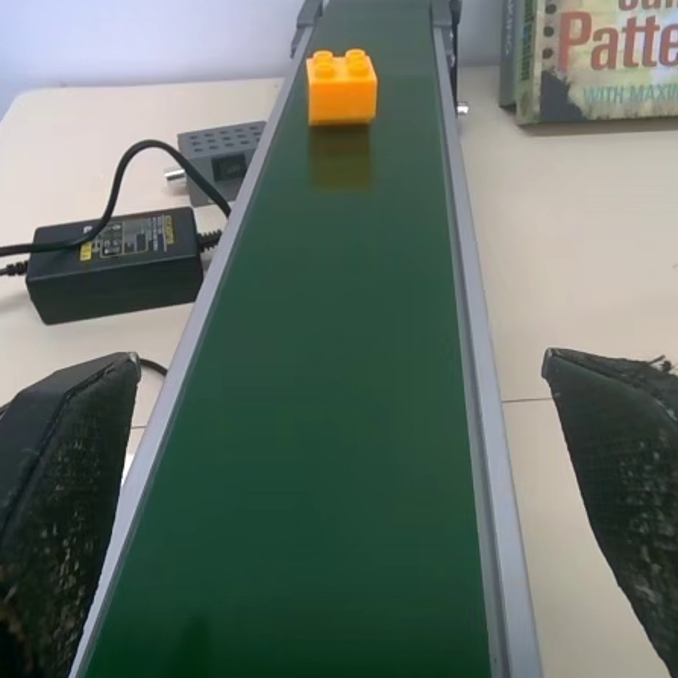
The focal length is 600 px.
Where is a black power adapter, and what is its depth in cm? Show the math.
Location: (140, 264)
Opposite edges: (25, 279), (201, 252)
Size in the image = sqrt((201 - 25)**2 + (279 - 252)**2) = 178 px
Real size ~ 8.9 cm
Distance = focal length * real size / size in the image = 600 * 8.9 / 178 = 30.0 cm
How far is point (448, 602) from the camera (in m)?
0.128
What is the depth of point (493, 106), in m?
0.483
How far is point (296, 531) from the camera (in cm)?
14.2
